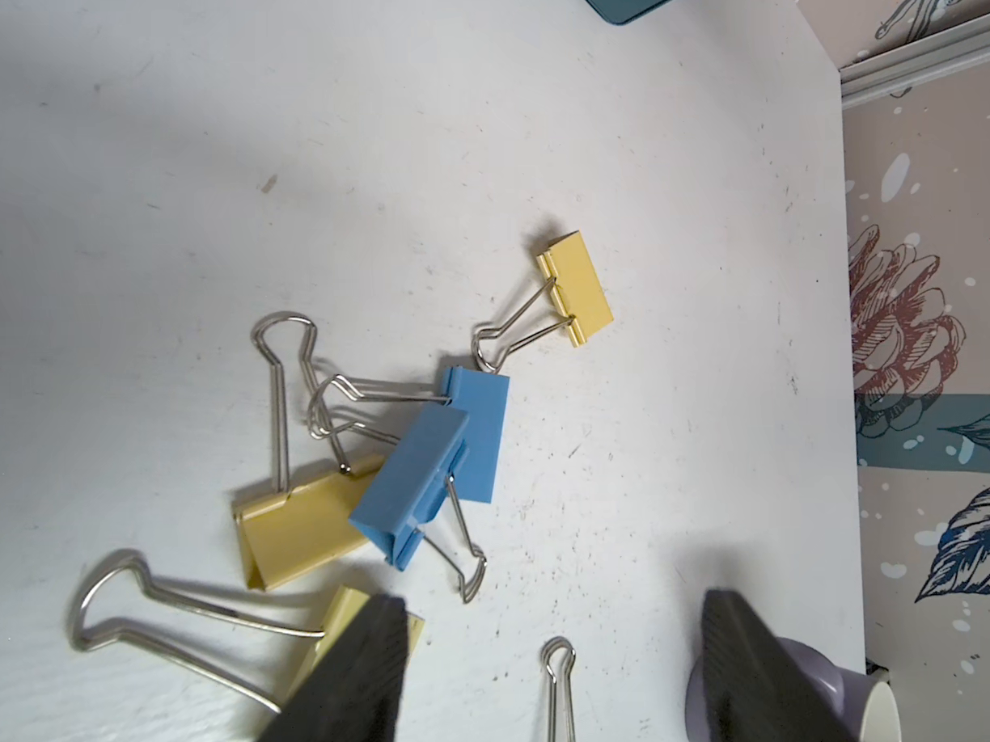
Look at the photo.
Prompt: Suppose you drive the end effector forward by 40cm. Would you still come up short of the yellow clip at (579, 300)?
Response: no

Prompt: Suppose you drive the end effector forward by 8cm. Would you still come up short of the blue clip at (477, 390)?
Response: yes

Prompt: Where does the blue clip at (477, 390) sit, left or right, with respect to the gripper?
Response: Hmm, left.

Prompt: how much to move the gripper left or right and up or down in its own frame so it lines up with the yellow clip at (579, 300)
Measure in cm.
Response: It's 1.2cm to the right and 4.0cm down.

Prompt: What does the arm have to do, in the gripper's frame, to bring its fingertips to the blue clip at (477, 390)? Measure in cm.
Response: You'd move 3.4cm to the left, 4.9cm down and 13.1cm forward.

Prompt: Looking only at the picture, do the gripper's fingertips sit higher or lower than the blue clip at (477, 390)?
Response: The gripper's fingertips are lower in the picture.

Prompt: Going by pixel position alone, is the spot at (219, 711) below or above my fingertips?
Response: The spot at (219, 711) appears below the fingertips in the photo.

